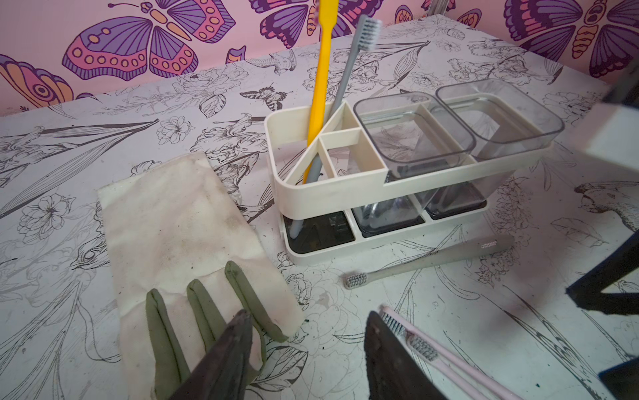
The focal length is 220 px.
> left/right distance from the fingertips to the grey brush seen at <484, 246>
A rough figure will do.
right by 18 centimeters
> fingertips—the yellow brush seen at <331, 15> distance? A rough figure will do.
about 17 centimeters
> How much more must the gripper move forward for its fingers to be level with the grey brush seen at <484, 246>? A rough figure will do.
about 12 centimeters
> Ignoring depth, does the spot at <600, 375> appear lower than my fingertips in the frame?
yes
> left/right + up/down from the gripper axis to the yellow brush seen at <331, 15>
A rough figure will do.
right by 1 centimeter; up by 12 centimeters
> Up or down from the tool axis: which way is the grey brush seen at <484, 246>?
down
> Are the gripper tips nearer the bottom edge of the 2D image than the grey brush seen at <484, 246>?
yes
